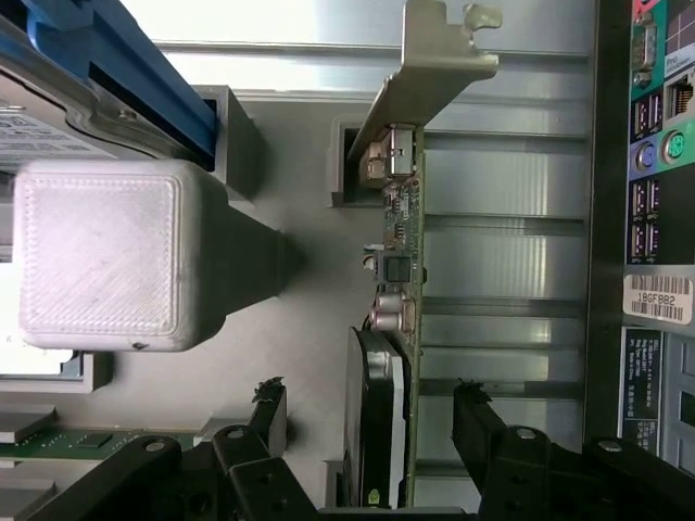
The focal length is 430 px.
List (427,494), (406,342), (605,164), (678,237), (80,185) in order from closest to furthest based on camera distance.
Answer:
(80,185), (406,342), (678,237), (605,164), (427,494)

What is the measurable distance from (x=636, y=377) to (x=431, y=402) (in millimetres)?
92

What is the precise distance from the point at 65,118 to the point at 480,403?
0.143 metres

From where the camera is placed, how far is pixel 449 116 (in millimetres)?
207

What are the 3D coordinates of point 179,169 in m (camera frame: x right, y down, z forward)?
(-0.024, -0.014, 0.063)

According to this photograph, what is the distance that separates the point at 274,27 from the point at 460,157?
111 mm

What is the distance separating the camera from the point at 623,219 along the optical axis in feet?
0.616

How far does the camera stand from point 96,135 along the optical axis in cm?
11.9

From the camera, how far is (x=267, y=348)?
8.02 inches

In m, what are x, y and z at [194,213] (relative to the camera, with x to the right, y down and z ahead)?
(-0.022, -0.008, 0.063)

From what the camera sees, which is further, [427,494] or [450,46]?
[427,494]

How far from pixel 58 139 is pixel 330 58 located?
0.130 m

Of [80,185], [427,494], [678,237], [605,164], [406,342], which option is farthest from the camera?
[427,494]

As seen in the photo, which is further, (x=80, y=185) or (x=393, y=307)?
(x=393, y=307)

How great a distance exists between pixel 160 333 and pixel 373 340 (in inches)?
3.51

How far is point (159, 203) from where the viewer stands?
6.1 cm

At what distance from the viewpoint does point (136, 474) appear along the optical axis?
8.7cm

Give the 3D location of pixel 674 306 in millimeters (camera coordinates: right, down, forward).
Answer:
(124, 15, 160)

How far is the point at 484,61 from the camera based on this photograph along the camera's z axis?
0.081 m

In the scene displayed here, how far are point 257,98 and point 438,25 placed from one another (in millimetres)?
146

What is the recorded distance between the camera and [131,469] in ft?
0.290

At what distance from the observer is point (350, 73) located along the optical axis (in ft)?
0.679

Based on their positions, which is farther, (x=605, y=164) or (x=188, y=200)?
(x=605, y=164)
